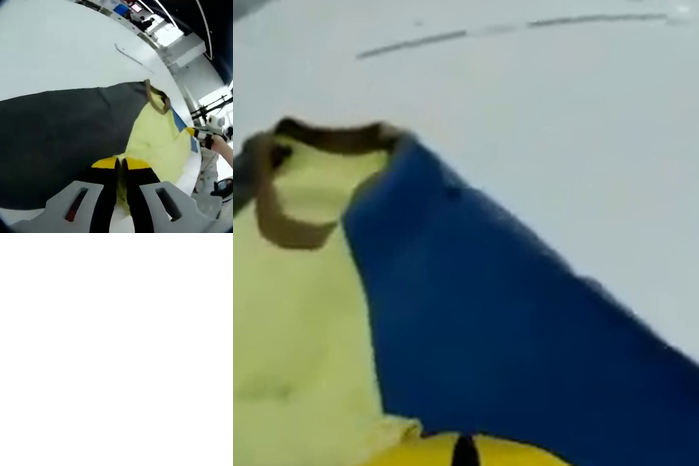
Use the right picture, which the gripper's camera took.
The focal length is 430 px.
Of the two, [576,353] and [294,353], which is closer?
[576,353]

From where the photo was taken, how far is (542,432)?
11.6 centimetres

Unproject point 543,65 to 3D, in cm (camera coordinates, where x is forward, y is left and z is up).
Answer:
(25.0, -4.8, 10.4)

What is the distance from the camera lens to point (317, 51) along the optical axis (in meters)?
0.46

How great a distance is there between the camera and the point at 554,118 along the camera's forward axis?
21.3 centimetres

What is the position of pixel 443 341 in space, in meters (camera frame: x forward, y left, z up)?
(0.148, 0.008, -0.038)

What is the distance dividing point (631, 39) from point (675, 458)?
9.29 inches

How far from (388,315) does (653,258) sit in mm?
102

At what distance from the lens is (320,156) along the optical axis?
266 millimetres

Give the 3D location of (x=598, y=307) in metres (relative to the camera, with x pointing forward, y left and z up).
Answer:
(0.132, -0.042, -0.023)

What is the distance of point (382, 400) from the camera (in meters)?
0.14

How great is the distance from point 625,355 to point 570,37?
222mm

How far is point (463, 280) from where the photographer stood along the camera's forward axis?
0.16 m

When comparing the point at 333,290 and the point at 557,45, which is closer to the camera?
the point at 333,290

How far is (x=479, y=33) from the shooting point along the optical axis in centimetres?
31.6

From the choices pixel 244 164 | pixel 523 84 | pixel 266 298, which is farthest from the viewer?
pixel 244 164

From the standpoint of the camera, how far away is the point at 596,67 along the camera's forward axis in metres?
0.23

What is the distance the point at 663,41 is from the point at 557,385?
214mm

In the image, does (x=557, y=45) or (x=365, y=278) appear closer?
(x=365, y=278)

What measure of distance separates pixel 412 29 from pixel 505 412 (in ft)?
1.18

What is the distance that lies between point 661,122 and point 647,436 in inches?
5.57

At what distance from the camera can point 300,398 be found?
0.15 meters

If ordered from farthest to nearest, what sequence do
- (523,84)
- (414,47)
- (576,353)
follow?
(414,47)
(523,84)
(576,353)
